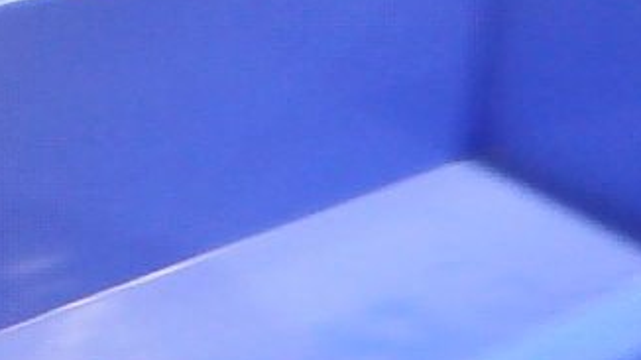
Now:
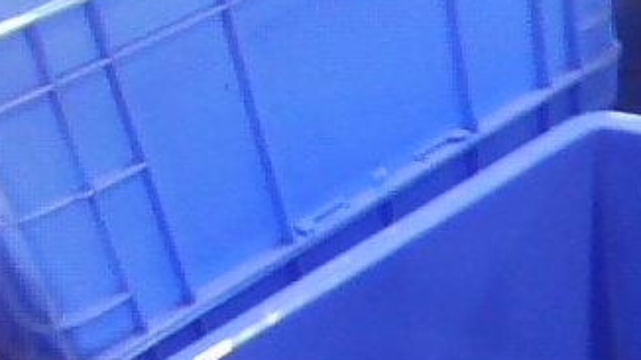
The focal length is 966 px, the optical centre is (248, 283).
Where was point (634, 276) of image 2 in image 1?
[521, 36]
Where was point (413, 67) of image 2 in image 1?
out of view
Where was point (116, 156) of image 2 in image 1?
out of view
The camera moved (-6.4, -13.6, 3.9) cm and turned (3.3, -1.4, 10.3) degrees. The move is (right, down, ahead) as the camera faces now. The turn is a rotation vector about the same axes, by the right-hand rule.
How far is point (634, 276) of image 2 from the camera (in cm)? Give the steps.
In image 1: (521, 36)
Lens distortion: small
Without the rotation = (521, 36) rotated by (-3.3, 1.4, -10.3) degrees = (499, 46)
Disparity in y = 46 - 276 = -230 px
Pixels from centre = 46 - 283 = -237 px
Depth = (focal length * move down - pixels from centre * move ahead) / disparity = (966 * (-13.6) - (-237) * 3.9) / (-230) = (-13137.6 - (-924.3)) / (-230) = -12213.3 / (-230) = 53.1 cm
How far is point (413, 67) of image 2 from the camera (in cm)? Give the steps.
In image 1: out of view, so can't triangulate
Depth by eye ≈ 51.7 cm
